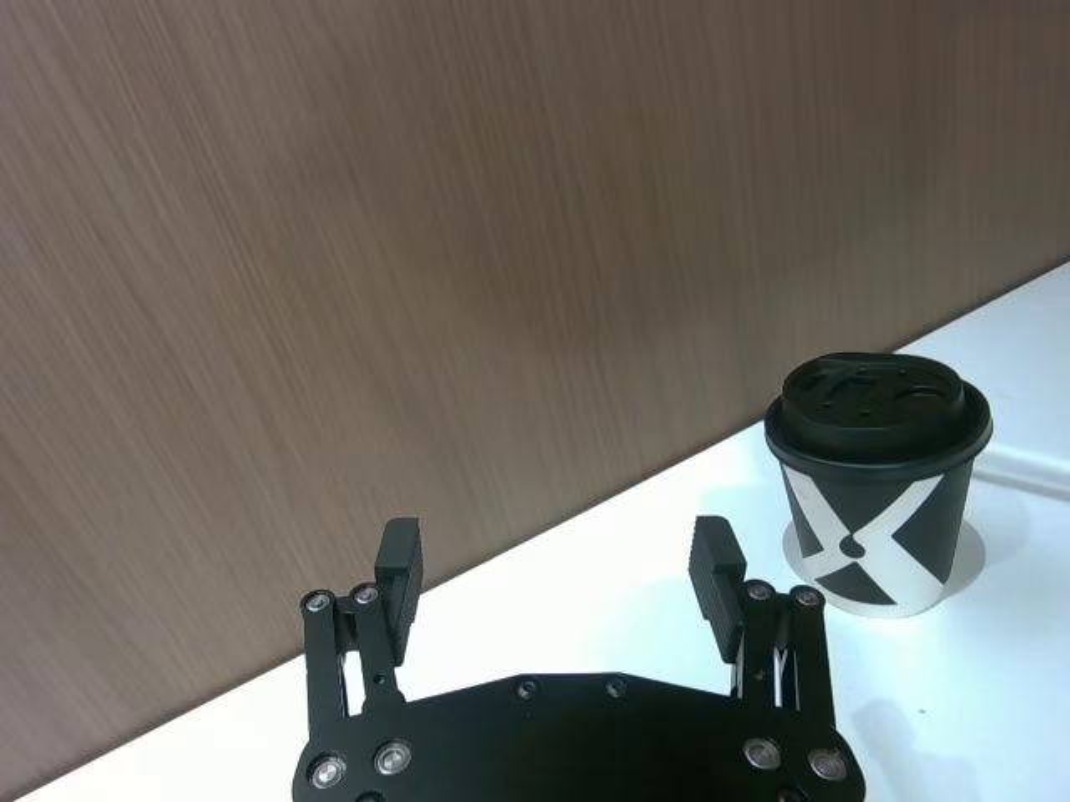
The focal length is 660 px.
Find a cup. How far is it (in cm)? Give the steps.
Position in the image: (878, 485)
Endpoints: (771, 450), (964, 506)
Size in pixels = √((964 − 771)² + (506 − 450)²) = 201 px
Actual size ≈ 8.3 cm
Distance from the camera = focal length × actual size ÷ size in pixels = 660 × 8.3 ÷ 201 = 27.3 cm
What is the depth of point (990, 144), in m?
0.519
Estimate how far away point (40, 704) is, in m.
0.343
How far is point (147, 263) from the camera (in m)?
0.302
